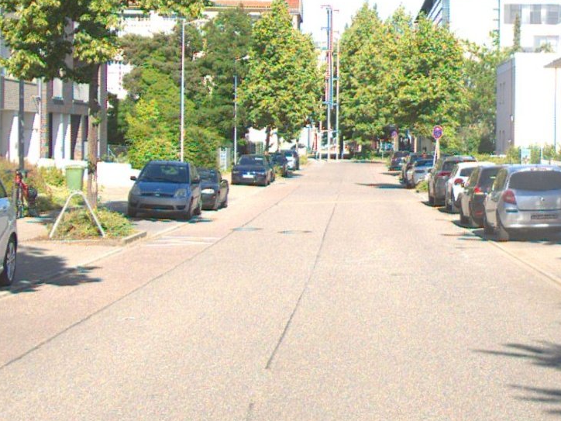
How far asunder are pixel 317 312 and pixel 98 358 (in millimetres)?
3352

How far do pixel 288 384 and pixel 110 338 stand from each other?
9.68 ft

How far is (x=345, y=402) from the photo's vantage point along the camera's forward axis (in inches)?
326

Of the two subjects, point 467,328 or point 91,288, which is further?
point 91,288

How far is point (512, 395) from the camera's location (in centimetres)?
851

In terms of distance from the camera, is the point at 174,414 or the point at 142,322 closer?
the point at 174,414

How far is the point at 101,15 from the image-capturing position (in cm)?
2370

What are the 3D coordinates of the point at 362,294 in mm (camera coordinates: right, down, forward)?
(987, 964, 15122)

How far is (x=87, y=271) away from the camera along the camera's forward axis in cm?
1904

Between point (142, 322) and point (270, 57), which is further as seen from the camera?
point (270, 57)

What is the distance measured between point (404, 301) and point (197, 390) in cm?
597

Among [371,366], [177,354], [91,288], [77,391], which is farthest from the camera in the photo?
[91,288]

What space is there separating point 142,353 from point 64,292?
543cm

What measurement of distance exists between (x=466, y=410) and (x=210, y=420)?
1.61 m

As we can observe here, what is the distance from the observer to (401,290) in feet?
51.2

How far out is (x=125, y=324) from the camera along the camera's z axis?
41.2 feet

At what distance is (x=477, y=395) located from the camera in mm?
8541

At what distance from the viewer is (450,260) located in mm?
20380

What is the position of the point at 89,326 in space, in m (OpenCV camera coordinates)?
(-1.85, 1.08, 12.44)

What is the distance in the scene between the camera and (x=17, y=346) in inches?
438

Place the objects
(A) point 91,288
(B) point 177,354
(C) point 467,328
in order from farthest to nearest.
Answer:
(A) point 91,288 > (C) point 467,328 > (B) point 177,354

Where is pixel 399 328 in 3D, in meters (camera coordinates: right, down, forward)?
(1.14, 1.07, 11.97)

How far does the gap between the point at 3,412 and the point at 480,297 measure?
25.6 ft
